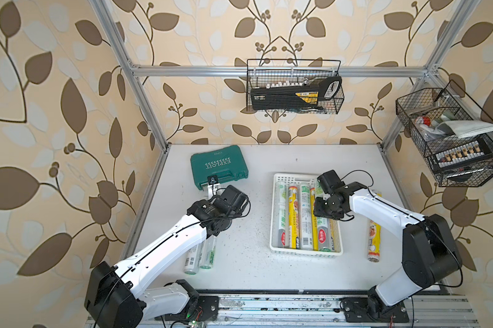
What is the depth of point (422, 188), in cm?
100.8
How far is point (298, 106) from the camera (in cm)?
87.8
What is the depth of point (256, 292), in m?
0.814
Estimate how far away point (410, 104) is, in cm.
87.9
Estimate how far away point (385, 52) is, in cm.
89.2
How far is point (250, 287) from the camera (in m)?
0.803
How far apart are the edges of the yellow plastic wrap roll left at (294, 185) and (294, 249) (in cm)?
27.5
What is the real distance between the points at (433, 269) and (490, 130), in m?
0.425
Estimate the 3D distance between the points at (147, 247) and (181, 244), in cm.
6.4
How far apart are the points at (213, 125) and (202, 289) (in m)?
0.731
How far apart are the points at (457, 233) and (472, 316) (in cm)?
26.0
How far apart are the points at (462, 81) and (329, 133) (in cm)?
54.6
